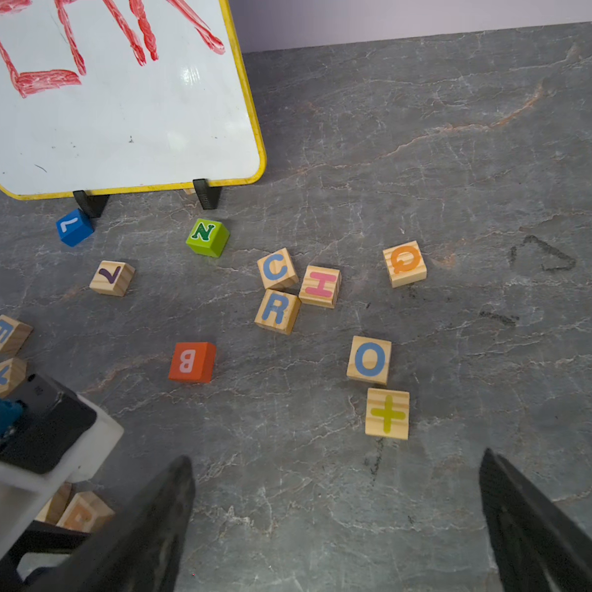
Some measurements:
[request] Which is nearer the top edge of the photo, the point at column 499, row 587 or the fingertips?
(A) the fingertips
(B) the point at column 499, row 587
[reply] A
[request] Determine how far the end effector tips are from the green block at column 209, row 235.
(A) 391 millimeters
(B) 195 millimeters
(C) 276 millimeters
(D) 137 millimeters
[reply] C
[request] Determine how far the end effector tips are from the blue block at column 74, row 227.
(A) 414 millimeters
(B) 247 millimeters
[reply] A
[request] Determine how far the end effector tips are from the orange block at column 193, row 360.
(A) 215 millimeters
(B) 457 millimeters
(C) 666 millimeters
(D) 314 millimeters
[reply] A
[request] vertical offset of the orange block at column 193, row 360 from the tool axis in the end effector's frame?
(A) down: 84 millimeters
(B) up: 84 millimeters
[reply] A
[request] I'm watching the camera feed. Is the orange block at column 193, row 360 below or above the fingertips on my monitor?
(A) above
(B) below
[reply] A
